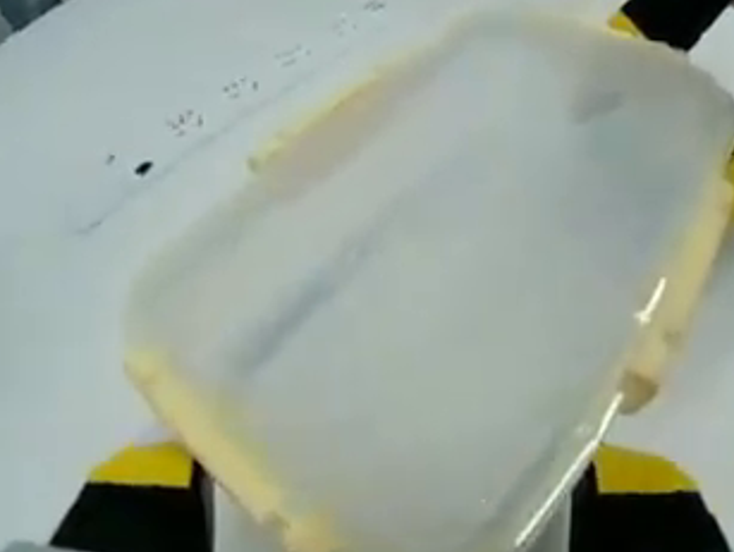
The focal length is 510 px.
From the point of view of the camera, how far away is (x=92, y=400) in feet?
0.613

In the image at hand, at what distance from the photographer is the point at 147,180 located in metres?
0.267

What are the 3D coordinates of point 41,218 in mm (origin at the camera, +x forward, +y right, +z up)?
(268, -205, 29)

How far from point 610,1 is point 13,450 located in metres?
0.464

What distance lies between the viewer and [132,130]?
0.998ft

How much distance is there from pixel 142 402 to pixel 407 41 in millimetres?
264

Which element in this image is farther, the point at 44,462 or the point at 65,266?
the point at 65,266

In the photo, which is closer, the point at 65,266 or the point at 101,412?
the point at 101,412

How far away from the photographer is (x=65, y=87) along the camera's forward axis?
1.262 ft

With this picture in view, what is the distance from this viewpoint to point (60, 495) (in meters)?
0.162

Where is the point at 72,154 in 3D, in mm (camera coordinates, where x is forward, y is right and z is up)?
(306, -210, 79)

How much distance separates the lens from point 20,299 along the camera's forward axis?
0.230 metres

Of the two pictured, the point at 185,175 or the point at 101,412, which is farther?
the point at 185,175

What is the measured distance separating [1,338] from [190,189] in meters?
0.136

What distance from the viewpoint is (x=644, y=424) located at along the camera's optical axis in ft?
0.469

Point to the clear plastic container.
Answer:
(438, 290)

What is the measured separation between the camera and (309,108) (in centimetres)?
27.6

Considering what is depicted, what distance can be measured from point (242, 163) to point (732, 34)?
0.348 meters
